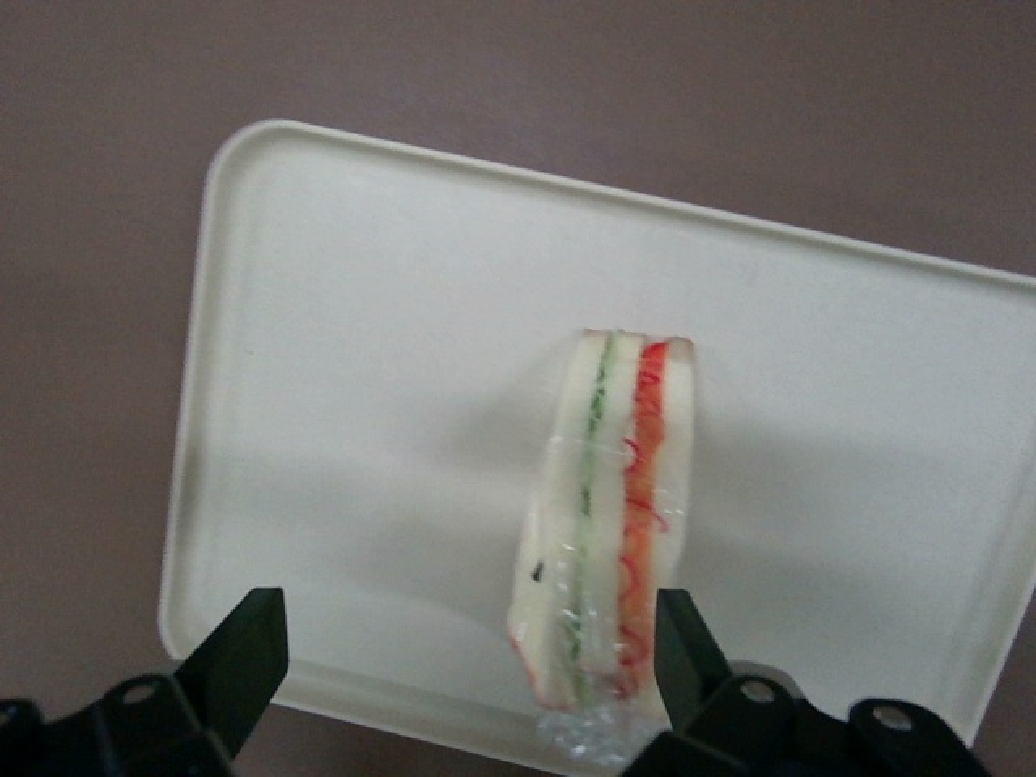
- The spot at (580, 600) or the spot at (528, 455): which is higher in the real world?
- the spot at (580, 600)
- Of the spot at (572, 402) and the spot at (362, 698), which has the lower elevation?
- the spot at (362, 698)
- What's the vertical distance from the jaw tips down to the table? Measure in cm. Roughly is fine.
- 12 centimetres
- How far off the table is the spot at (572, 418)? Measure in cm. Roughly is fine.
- 6 centimetres
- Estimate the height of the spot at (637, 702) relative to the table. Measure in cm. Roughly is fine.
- 8 centimetres
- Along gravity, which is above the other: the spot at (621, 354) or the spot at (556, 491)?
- the spot at (556, 491)
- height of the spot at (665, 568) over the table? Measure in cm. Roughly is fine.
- 7 centimetres
